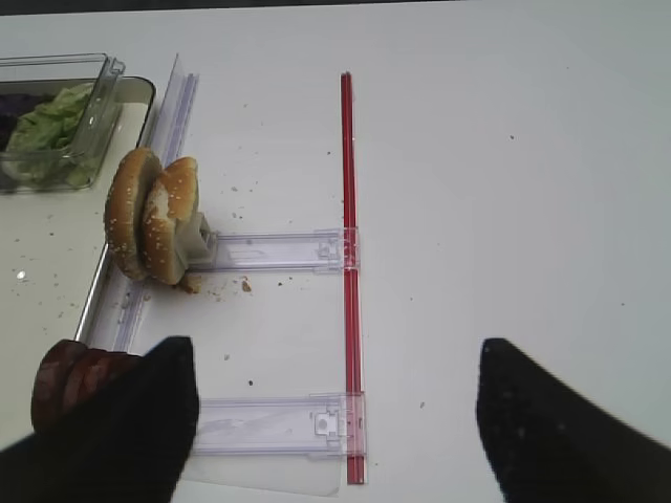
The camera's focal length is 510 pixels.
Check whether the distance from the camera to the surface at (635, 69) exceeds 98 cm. No
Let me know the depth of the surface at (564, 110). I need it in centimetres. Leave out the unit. 48.3
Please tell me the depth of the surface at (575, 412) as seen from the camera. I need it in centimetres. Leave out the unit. 8.5
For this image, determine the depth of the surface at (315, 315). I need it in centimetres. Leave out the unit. 36.5
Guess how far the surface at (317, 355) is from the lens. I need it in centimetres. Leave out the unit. 34.8
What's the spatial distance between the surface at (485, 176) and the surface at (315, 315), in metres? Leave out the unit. 0.193
